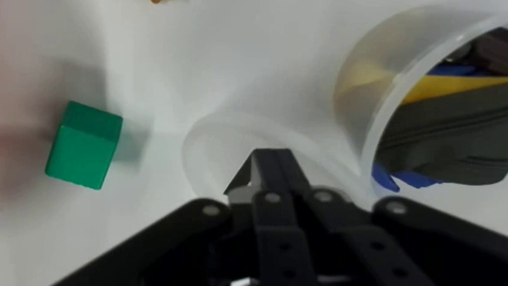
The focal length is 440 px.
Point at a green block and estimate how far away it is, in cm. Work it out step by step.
Pixel: (91, 127)
Endpoints: (72, 182), (96, 109)
Size in pixels = √((96 - 72)² + (182 - 109)²) = 77 px
True size ≈ 3.9 cm
Distance from the camera = focal length · true size / size in pixels = 440 · 3.9 / 77 = 22.3 cm
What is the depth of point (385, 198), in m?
0.125
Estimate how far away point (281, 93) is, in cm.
23.8
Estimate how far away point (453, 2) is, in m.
0.223
